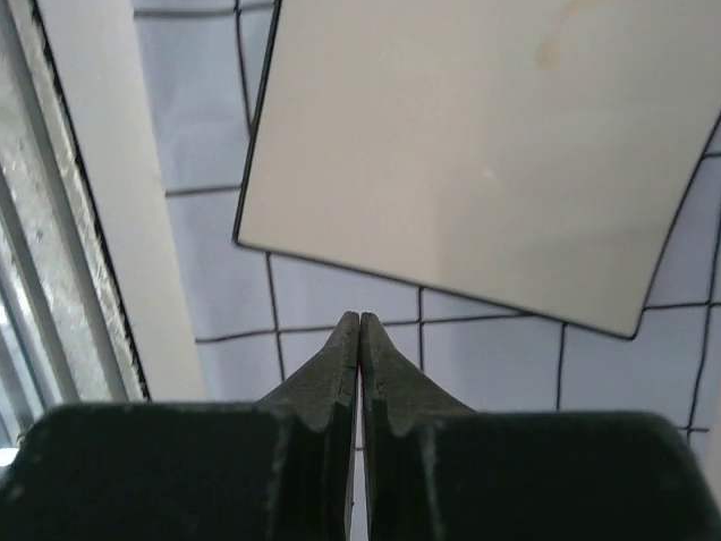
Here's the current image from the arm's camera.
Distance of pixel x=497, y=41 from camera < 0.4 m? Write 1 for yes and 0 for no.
1
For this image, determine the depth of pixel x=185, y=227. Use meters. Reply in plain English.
Pixel x=185, y=227 appears at a camera distance of 0.239 m.
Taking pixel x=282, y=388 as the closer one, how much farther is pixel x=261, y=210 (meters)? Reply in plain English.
Behind pixel x=282, y=388, at a greater camera distance, sits pixel x=261, y=210, by 0.136 m.
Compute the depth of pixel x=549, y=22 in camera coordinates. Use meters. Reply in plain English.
The estimated depth of pixel x=549, y=22 from the camera is 0.205 m.
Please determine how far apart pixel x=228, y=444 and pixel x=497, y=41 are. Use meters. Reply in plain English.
The estimated distance from pixel x=497, y=41 to pixel x=228, y=444 is 0.226 m.
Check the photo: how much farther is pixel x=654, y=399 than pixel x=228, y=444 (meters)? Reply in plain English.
Seen from the camera, pixel x=654, y=399 lies further off than pixel x=228, y=444 by about 0.237 m.
